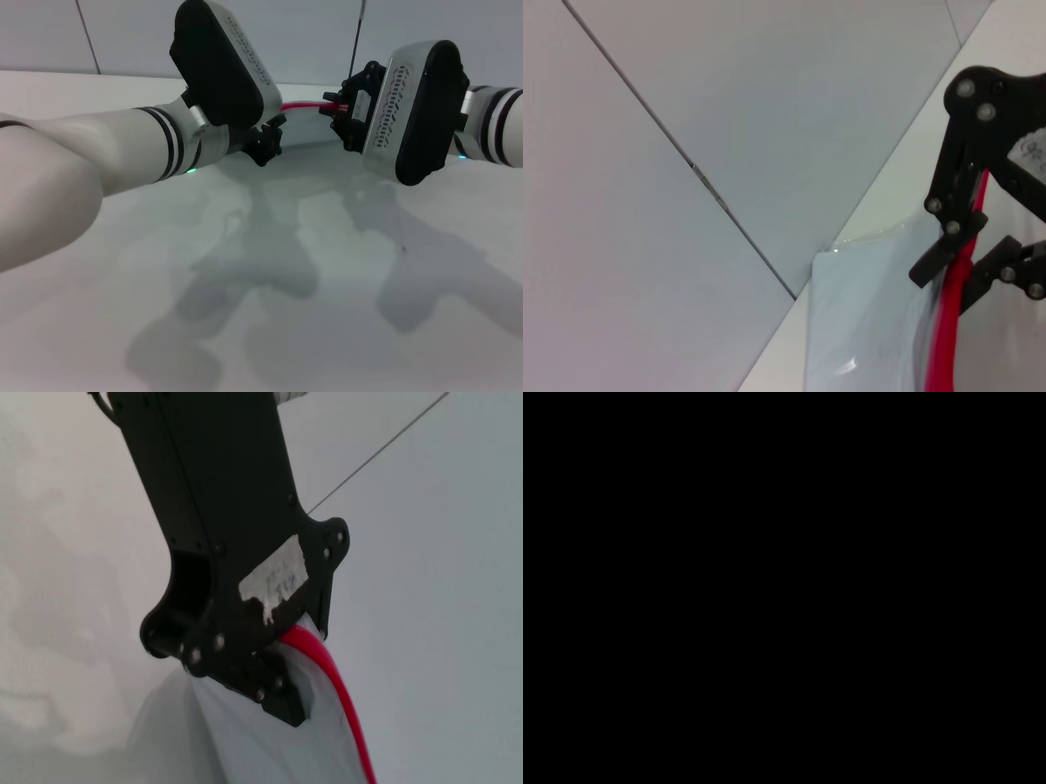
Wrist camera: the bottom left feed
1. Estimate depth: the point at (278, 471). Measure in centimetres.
14.7 cm
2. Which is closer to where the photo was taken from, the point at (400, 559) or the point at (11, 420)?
the point at (11, 420)
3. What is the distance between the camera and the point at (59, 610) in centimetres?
29.2 cm
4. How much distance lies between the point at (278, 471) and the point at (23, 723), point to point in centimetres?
19.5 cm
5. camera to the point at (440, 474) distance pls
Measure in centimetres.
44.7 cm
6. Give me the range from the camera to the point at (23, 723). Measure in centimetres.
25.4 cm
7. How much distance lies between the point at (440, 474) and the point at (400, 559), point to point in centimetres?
8.2 cm
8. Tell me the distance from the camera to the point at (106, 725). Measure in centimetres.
27.7 cm
